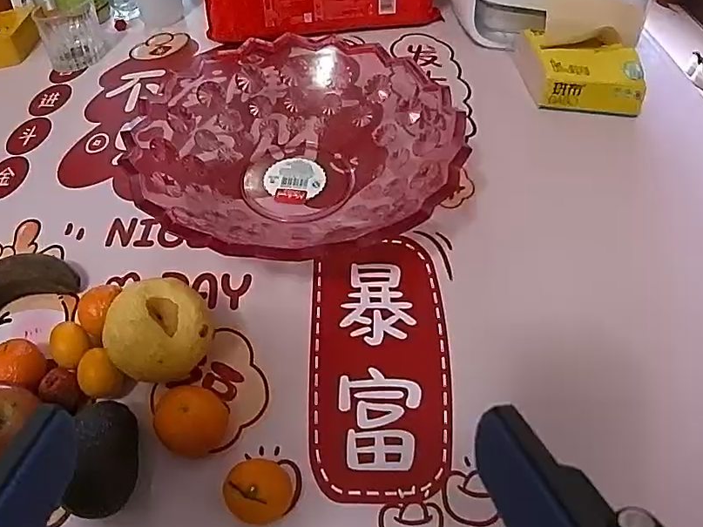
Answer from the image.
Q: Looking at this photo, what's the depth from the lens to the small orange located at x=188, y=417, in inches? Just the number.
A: 12.0
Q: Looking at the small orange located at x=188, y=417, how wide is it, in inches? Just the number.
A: 1.8
